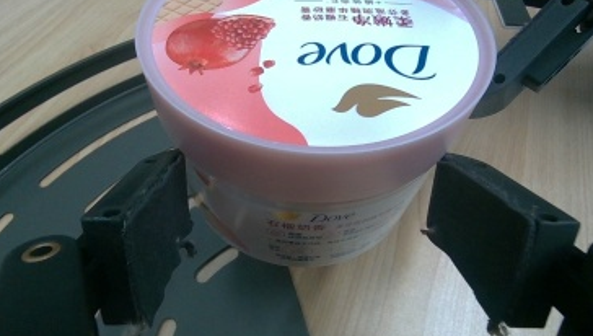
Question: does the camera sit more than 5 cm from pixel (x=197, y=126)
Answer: Yep.

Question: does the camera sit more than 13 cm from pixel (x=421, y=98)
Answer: Nope.

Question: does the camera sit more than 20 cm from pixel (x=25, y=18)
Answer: Yep.

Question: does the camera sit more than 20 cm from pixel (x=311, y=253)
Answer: Nope.

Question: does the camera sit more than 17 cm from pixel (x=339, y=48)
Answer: Nope.

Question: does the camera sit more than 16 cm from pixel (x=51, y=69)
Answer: Yep.

